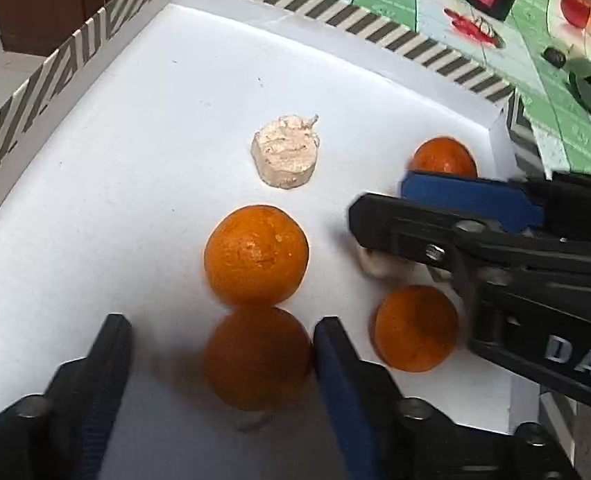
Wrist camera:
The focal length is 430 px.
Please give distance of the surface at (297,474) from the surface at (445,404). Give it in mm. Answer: Somewhere around 63 mm.
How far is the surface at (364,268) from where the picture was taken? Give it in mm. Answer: It's 161 mm away.
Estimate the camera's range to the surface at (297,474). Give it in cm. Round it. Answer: 12 cm or so.
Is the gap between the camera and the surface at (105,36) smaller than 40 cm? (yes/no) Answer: Yes
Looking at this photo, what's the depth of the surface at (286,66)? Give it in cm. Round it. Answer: Its depth is about 23 cm.
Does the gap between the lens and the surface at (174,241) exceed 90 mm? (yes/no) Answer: Yes
